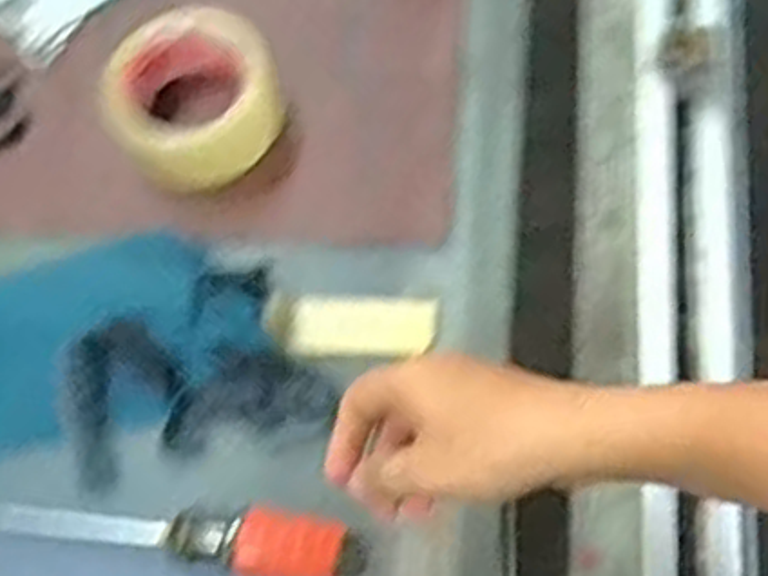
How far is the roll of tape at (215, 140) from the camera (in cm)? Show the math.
Endpoints: (193, 5), (193, 193)
Real size ≈ 11.6 cm
Size in the image = 193 − 5 = 188 px
Focal length ≈ 1120 px
Depth = focal length × real size / size in the image = 1120 × 11.6 / 188 = 69.1 cm
